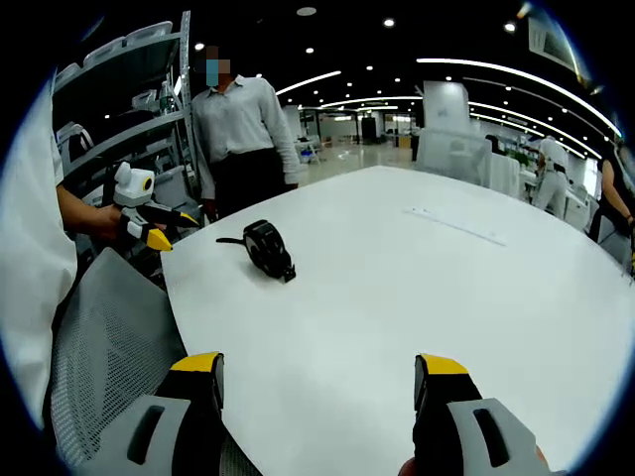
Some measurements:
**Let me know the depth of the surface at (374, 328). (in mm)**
234 millimetres.

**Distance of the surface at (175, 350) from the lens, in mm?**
248 millimetres.

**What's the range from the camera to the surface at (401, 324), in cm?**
23.3 centimetres.

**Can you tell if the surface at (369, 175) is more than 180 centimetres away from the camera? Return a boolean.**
False

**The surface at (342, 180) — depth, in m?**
0.798 metres.

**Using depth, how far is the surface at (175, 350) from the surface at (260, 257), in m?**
0.221 metres.

